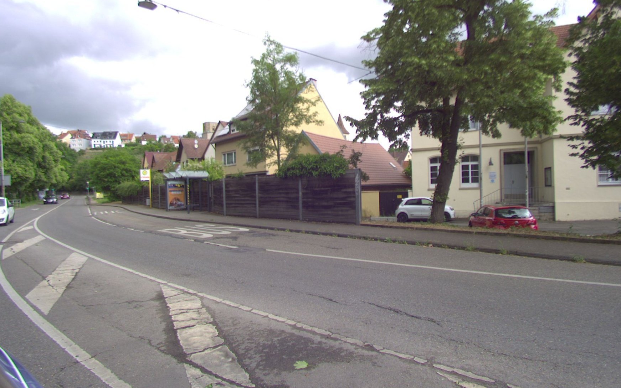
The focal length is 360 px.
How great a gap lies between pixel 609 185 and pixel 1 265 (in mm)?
25540

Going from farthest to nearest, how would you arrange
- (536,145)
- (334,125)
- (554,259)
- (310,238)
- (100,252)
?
1. (334,125)
2. (536,145)
3. (310,238)
4. (100,252)
5. (554,259)

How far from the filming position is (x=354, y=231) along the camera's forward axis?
38.7 ft

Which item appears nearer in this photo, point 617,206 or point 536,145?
point 617,206

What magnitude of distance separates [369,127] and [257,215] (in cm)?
675

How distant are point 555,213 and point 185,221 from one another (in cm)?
2026

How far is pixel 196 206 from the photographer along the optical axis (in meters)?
24.0

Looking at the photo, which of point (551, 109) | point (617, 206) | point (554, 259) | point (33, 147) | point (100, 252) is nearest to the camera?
point (554, 259)

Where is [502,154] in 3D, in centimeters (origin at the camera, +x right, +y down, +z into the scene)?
(1218, -247, 2308)

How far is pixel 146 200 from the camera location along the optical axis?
31.4m

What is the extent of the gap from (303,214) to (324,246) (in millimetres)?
5414

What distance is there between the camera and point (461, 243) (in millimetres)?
8986

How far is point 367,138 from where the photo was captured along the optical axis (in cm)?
1484

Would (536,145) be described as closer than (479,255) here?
No

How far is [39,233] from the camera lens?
14.5 metres

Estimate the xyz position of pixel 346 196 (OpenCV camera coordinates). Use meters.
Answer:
(1.36, 0.07, 13.68)

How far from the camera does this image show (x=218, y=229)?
14.8 m

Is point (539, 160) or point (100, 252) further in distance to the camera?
point (539, 160)

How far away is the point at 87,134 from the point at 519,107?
36.7 metres

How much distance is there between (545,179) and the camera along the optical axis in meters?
22.2

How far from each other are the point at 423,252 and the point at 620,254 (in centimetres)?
366

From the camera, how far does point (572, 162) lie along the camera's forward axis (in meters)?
19.9

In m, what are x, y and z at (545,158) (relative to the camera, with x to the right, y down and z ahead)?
(14.08, -2.06, 21.87)
